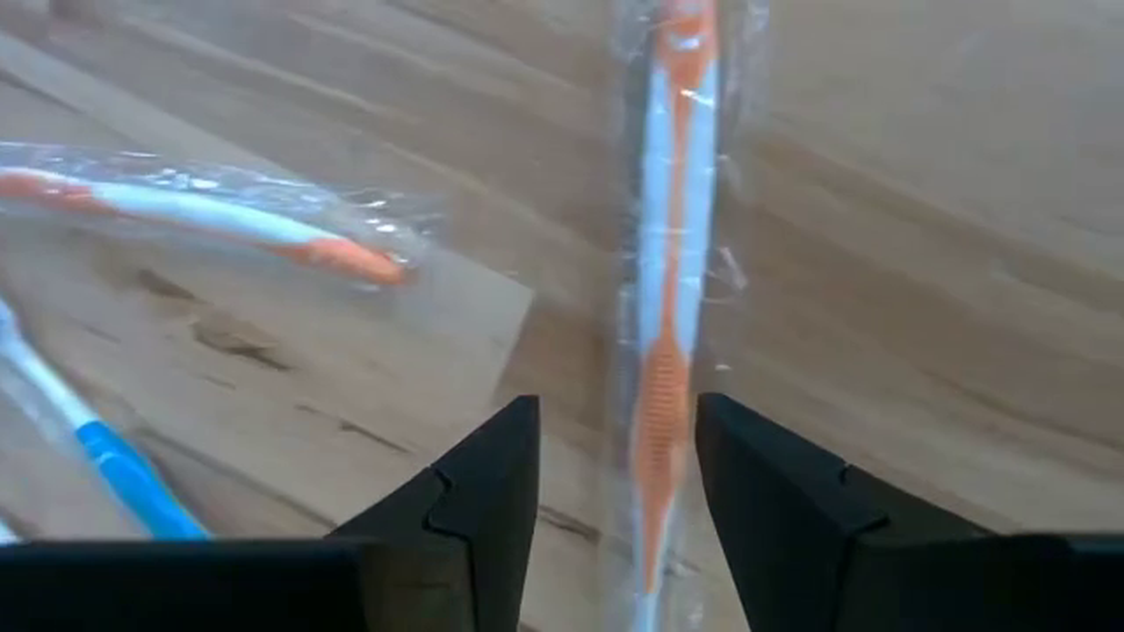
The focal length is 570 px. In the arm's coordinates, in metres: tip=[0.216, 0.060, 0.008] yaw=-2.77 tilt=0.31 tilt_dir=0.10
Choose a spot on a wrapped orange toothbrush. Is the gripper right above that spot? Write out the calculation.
Wrapped orange toothbrush: at (664, 334)
Where the gripper would land: (644, 378)
Offset right in the image ≈ 0.004 m
Offset up in the image ≈ 0.010 m
Image right, in the arm's axes = (cos(yaw), sin(yaw)) = (cos(-2.77), sin(-2.77)) = (-0.932, -0.363)
Image up, in the arm's axes = (-sin(yaw), cos(yaw)) = (0.363, -0.932)
Move = offset right · image right + offset up · image up = 0.004 · (-0.932, -0.363) + 0.010 · (0.363, -0.932) = (0.000, -0.011) m
Target = tip + move = (0.216, 0.060) + (0.000, -0.011) = (0.216, 0.049) m
Length of the move = √(0.000² + (-0.011)²) = 0.011 m
Lined up (within 0.02 m)? 0.011 < 0.02, so yes
